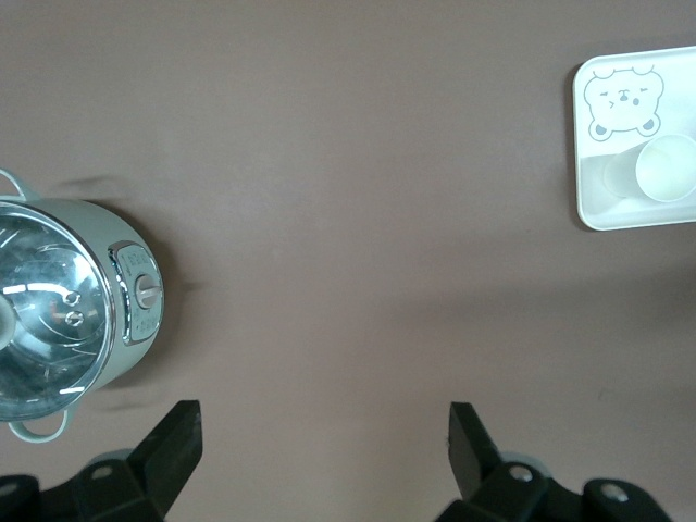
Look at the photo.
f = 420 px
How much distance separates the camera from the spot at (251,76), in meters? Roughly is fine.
approx. 0.55 m
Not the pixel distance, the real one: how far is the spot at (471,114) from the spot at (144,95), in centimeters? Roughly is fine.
approx. 43 cm
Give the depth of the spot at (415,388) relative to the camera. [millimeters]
approx. 592 mm
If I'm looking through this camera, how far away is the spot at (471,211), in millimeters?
approx. 564 mm
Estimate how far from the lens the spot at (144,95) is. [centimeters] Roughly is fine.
approx. 55 cm
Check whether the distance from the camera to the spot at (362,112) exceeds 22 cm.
yes
